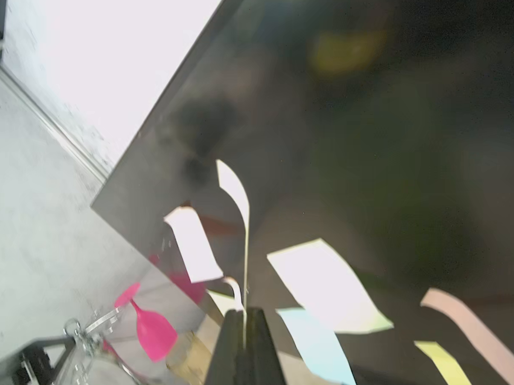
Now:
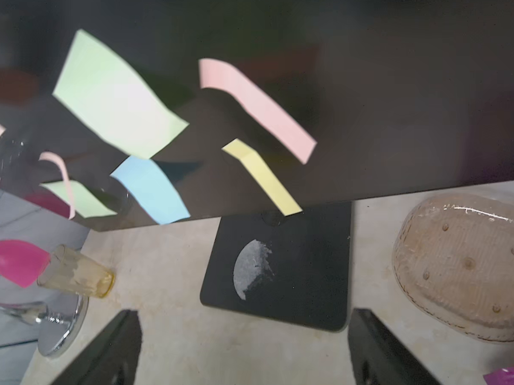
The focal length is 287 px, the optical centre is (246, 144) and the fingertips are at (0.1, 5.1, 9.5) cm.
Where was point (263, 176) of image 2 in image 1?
[456, 381]
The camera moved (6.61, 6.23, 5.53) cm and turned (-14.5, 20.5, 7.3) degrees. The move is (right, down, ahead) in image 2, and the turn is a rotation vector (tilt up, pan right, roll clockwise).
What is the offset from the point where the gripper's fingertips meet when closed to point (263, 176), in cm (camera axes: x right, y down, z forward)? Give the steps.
In image 1: (456, 381)
Lens distortion: small, but non-square pixels can throw off triangulation
Depth ≈ 23.4 cm
Right of the camera ≈ 1.4 cm
Down from the camera ≈ 2.4 cm
Offset = (right, down, depth) - fingertips = (1.4, 2.4, 23.4) - (0.1, 5.1, 9.5) = (1.3, -2.7, 13.9) cm
If I closed now, would that point be between the fingertips? no
